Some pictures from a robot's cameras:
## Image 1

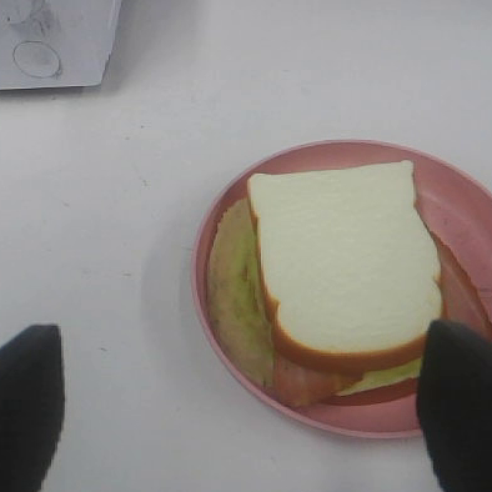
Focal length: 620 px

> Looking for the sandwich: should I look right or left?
Right
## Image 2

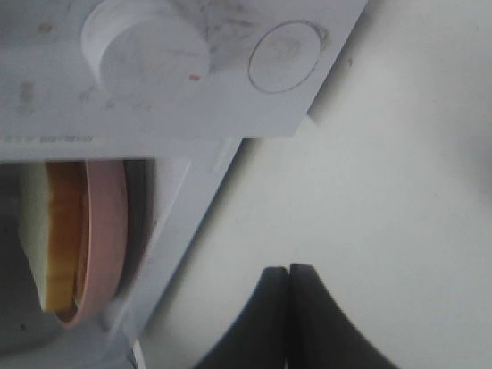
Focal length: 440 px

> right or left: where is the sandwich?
Left
